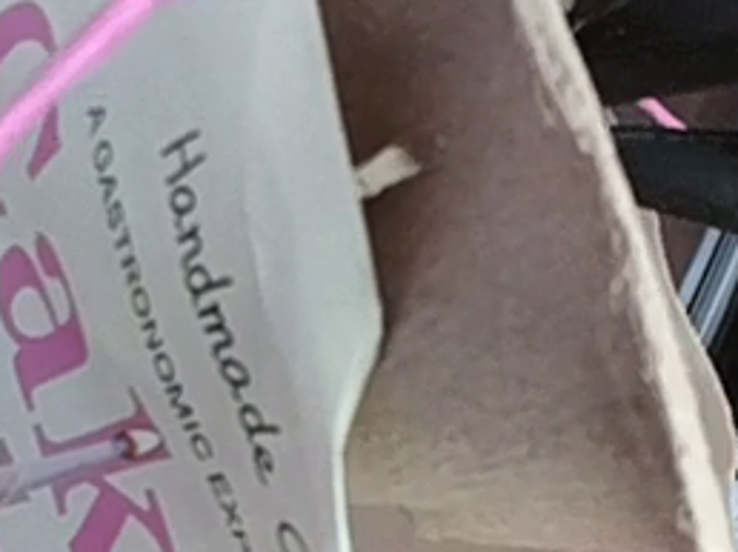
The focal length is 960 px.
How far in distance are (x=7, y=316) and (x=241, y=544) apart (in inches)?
1.87

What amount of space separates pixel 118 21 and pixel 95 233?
0.026 meters

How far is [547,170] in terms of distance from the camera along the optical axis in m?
0.102

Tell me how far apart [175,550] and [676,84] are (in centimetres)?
8.9

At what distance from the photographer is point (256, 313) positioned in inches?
4.00

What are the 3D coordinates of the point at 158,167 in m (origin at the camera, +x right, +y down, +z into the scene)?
(-0.024, -0.012, 0.108)

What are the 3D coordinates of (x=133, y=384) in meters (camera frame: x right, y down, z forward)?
(-0.029, 0.013, 0.116)

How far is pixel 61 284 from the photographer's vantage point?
120 millimetres

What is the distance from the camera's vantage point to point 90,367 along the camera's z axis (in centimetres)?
12.0

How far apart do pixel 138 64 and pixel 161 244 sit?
0.022 metres

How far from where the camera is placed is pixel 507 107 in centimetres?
10.3

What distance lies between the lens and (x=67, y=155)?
118mm

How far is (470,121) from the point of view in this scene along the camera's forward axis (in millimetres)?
107

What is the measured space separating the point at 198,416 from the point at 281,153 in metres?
0.032

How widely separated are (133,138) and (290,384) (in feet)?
0.118

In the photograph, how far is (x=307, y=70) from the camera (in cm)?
9.9

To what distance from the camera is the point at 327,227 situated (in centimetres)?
9.8

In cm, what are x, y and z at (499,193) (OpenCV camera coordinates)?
(1.4, -0.9, 10.6)
